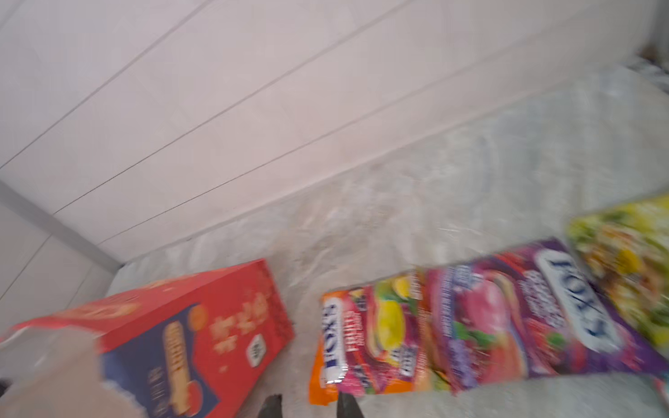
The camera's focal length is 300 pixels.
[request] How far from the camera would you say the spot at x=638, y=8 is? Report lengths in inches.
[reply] 18.4 in, roughly.
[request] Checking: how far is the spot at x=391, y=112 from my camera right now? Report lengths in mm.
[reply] About 560 mm from the camera.
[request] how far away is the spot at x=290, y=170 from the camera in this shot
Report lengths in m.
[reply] 0.634 m from the camera.
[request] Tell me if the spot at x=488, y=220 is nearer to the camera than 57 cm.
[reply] yes
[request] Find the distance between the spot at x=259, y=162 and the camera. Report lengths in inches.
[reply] Depth: 24.5 in.
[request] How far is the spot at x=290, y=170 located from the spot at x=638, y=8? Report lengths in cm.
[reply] Around 54.9 cm.
